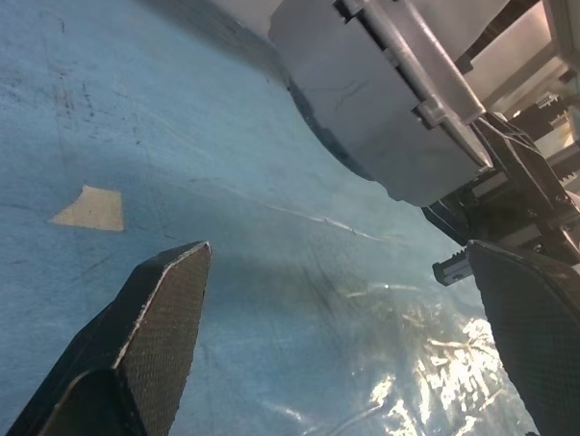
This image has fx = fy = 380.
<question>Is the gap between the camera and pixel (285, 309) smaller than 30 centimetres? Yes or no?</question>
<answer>yes</answer>
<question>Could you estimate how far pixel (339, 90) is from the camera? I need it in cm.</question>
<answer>roughly 10.1 centimetres</answer>
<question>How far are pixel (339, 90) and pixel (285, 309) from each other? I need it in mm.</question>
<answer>roughly 143 millimetres</answer>
